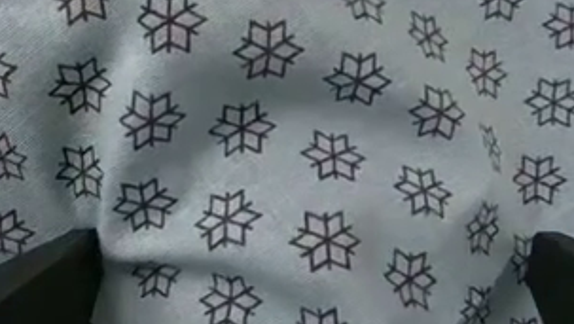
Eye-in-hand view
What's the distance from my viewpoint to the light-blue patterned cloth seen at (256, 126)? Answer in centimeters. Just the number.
10.4
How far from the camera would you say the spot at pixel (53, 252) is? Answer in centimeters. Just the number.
9.4
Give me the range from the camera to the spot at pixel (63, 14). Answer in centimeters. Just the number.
9.7
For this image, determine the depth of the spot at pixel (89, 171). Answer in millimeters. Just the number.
101
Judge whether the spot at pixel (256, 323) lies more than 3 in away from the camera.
Yes
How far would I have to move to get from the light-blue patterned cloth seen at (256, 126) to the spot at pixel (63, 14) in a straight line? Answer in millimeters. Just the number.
36
